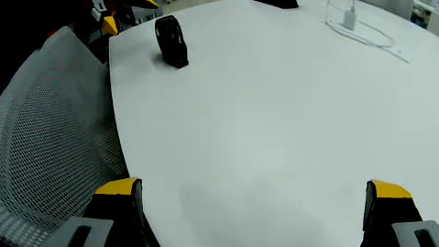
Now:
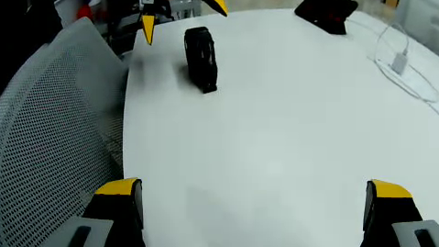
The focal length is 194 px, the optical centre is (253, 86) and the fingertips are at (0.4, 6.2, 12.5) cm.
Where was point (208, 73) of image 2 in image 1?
[179, 51]
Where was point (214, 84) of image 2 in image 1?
[186, 59]
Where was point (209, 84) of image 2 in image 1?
[181, 60]
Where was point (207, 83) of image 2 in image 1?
[179, 59]
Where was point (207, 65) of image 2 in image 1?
[177, 44]
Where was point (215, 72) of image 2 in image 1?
[185, 49]
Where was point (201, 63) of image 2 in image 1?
[172, 44]
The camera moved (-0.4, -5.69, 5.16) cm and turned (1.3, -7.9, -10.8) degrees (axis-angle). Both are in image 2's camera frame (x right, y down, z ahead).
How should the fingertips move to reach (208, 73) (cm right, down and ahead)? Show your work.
Same point in image 1: (179, 51)
Lens distortion: too large to triangulate
Depth by eye ≈ 30.2 cm
Right of the camera ≈ -7.2 cm
Down from the camera ≈ -2.0 cm
From the fingertips = (right, down, depth) - fingertips = (-7.2, -2.0, 30.2) - (0.4, 6.2, 12.5) = (-7.6, -8.2, 17.7) cm
Between the fingers? no
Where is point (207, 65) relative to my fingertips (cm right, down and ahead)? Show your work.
Same point in image 1: (177, 44)
Lens distortion: too large to triangulate
Depth by eye ≈ 29.8 cm
Right of the camera = (x - centre x) · depth / focal length = (207 - 253) · 29.8 / 194 = -7.1 cm
Down from the camera = (y - centre y) · depth / focal length = (65 - 86) · 29.8 / 194 = -3.2 cm
From the fingertips = (right, down, depth) - fingertips = (-7.1, -3.2, 29.8) - (0.4, 6.2, 12.5) = (-7.5, -9.4, 17.3) cm
Between the fingers? no
